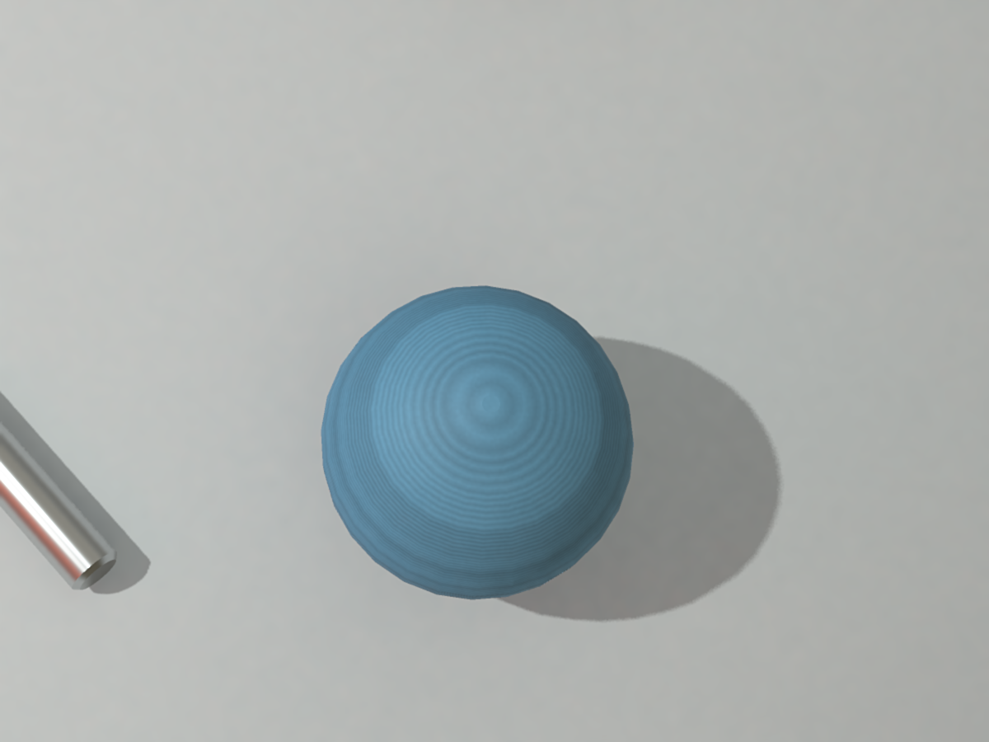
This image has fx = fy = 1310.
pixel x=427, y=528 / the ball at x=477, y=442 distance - 1.7 cm
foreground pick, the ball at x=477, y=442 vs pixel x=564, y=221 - the ball at x=477, y=442
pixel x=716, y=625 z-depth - 26.2 cm
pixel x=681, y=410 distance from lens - 27.3 cm
